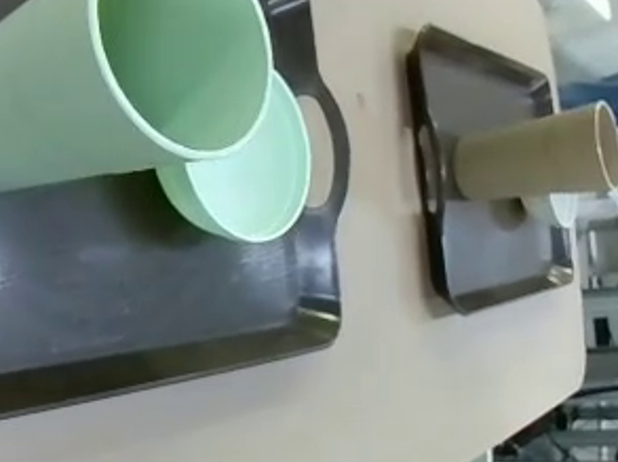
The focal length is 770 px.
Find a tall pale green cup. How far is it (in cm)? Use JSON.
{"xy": [95, 112], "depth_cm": 24.1}
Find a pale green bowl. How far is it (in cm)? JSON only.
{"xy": [247, 195], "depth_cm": 46.1}
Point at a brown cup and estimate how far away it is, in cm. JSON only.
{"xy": [570, 152], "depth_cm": 67.2}
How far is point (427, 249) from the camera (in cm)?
71.7
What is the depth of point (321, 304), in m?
0.553
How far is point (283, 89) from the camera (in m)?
0.472
